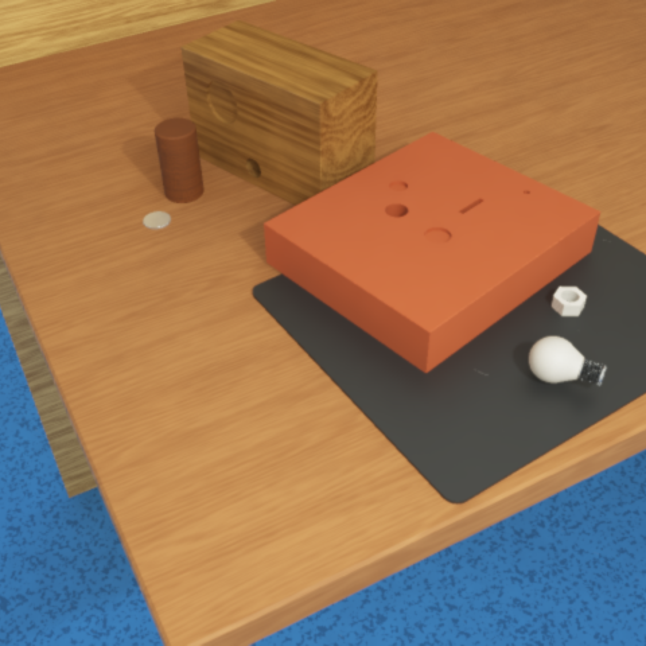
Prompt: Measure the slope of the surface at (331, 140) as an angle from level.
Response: 90 deg

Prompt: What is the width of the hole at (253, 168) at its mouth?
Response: 1.8 centimeters

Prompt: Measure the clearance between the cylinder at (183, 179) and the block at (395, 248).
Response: 10.7 centimeters

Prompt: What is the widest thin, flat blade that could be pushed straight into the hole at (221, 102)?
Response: 3.7 centimeters

